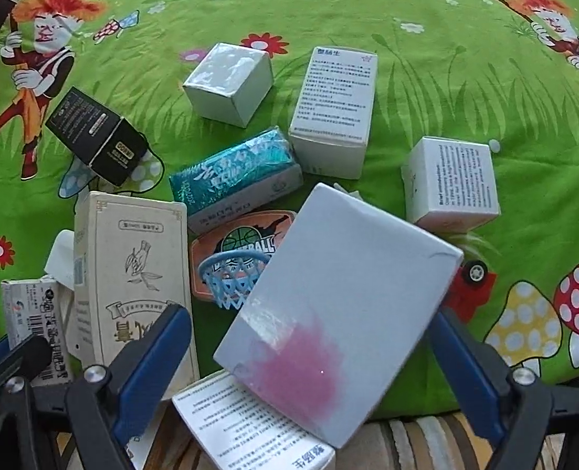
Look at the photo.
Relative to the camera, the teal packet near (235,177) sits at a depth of 6.6 inches.
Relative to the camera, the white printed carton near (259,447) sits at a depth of 4.1 inches.
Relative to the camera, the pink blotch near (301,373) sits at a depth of 4.5 inches.
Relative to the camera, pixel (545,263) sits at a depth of 6.4 inches.
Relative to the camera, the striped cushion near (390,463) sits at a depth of 4.9 inches.
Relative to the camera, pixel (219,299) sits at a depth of 5.5 inches.
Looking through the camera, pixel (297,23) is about 9.0 inches away.
